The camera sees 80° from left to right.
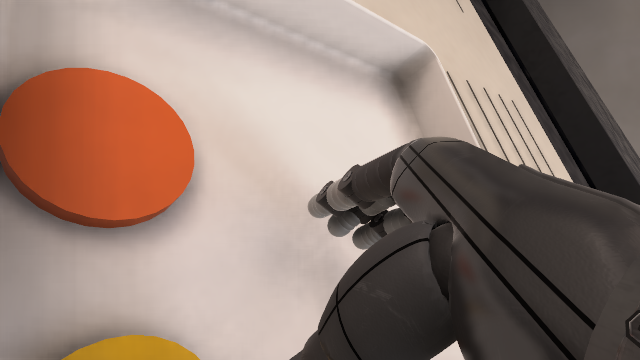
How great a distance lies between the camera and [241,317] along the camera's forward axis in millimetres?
160

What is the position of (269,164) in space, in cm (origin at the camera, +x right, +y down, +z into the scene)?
(-2.8, -0.9, 21.1)

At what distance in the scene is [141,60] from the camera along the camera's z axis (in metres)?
0.187

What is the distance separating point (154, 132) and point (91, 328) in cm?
7.9

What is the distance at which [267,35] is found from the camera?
0.871 ft

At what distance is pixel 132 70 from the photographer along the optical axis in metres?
0.181

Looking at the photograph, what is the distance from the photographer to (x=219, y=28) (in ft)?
0.774

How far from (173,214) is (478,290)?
0.133m

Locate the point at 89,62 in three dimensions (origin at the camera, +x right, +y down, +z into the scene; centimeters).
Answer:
(-10.1, -5.2, 16.9)

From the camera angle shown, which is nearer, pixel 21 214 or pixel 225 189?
pixel 21 214

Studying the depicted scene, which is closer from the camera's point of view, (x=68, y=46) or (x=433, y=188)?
(x=433, y=188)

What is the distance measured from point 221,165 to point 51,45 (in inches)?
3.37

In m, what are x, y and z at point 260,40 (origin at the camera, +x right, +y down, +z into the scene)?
(-0.040, -0.094, 0.258)

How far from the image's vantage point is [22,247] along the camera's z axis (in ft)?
0.405

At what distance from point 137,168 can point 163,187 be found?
0.012 metres

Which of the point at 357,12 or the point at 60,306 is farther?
the point at 357,12

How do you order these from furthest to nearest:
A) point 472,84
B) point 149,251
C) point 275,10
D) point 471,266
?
point 472,84 > point 275,10 > point 149,251 > point 471,266

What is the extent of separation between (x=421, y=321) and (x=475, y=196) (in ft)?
0.086

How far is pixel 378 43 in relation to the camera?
0.316m

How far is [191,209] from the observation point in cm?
16.8

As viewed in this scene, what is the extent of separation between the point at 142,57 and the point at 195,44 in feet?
0.119

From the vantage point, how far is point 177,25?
0.702ft

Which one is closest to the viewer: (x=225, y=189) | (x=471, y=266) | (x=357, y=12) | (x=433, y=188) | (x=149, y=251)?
(x=471, y=266)
